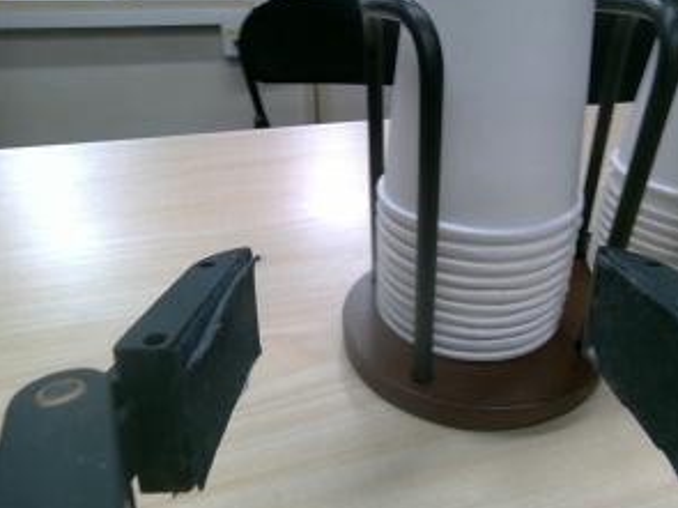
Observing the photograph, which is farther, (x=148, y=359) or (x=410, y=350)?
(x=410, y=350)

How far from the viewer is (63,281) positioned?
0.264 metres

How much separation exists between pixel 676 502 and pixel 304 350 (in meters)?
0.137

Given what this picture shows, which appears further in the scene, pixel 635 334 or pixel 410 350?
pixel 410 350

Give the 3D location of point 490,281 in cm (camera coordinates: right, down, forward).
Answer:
(5.0, 0.9, 16.2)

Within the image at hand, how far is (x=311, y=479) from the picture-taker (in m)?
0.156

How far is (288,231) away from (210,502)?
17.9 centimetres

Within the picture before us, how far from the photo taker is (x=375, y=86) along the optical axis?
184mm

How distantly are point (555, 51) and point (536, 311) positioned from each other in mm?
86

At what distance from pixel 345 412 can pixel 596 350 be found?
0.332ft

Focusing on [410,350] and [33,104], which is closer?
[410,350]

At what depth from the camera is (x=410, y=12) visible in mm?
126

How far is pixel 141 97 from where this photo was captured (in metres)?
1.472

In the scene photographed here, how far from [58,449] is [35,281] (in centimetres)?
24.8

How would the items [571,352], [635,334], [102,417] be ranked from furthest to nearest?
1. [571,352]
2. [635,334]
3. [102,417]

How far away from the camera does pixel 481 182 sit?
0.151 metres

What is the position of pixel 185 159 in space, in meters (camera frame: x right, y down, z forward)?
(-0.130, -0.080, 0.432)

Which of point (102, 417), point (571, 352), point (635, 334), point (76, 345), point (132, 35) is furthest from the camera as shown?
point (132, 35)

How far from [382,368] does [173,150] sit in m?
0.345

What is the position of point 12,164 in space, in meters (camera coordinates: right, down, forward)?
(-0.269, -0.074, 0.428)

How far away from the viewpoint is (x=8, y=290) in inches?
10.14

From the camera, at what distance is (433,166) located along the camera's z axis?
0.137m

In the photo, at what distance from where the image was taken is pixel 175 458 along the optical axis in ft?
0.222
